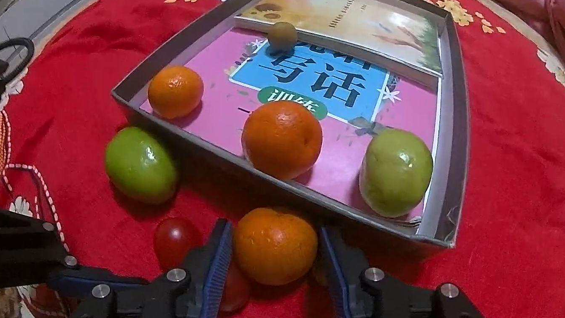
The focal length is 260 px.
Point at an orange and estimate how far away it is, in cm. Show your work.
Location: (280, 134)
Endpoints: (246, 121), (318, 155)
Size in pixels = sqrt((318 - 246)^2 + (155 - 121)^2) = 80 px
Real size ≈ 4.0 cm
Depth = focal length * real size / size in pixels = 260 * 4.0 / 80 = 13.0 cm
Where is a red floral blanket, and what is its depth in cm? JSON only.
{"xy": [58, 124], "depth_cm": 18.1}
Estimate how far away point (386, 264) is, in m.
0.121
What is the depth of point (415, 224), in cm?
12.3
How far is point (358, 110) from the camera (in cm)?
17.4
